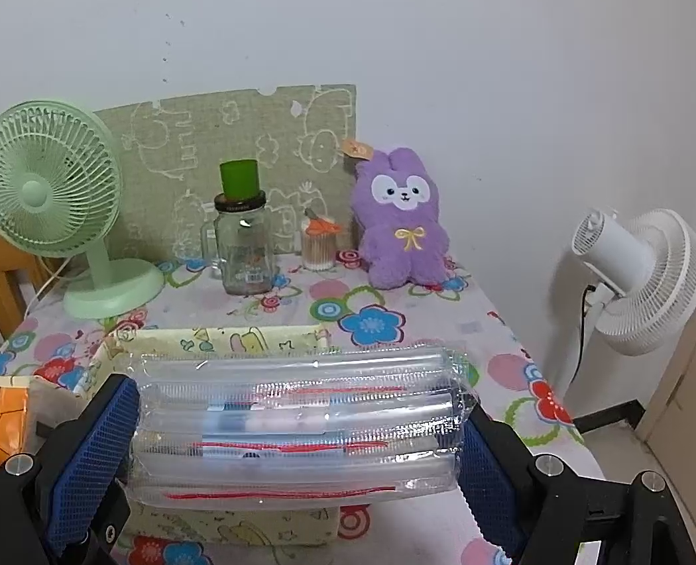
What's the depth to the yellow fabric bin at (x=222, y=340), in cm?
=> ~32.7 cm
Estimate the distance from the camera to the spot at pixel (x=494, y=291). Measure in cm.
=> ~80.5 cm
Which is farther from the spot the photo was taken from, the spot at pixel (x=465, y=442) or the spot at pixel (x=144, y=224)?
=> the spot at pixel (x=144, y=224)
